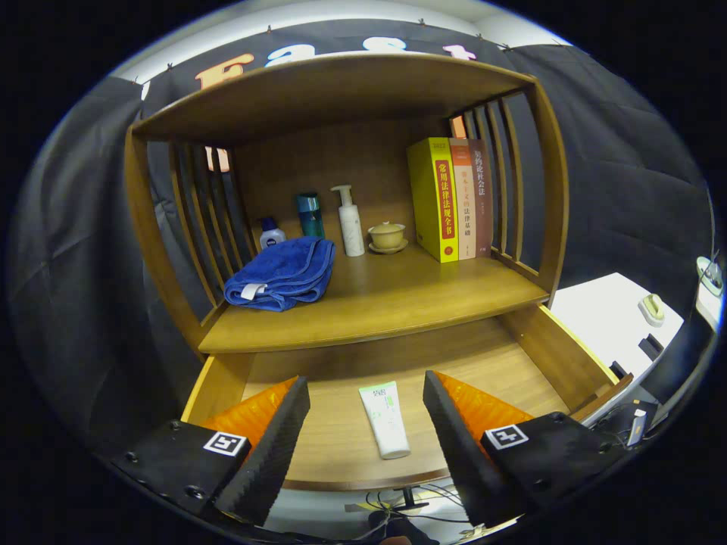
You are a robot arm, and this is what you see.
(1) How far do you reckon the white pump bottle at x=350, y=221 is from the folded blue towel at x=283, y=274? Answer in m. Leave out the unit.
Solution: 0.250
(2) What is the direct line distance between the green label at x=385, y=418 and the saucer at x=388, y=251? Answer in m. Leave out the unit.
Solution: 0.406
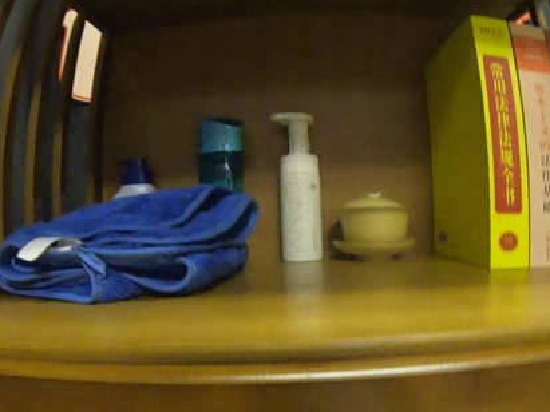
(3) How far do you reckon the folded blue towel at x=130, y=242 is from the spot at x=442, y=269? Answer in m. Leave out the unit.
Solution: 0.252
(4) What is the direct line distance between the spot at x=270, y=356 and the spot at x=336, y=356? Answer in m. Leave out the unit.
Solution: 0.024
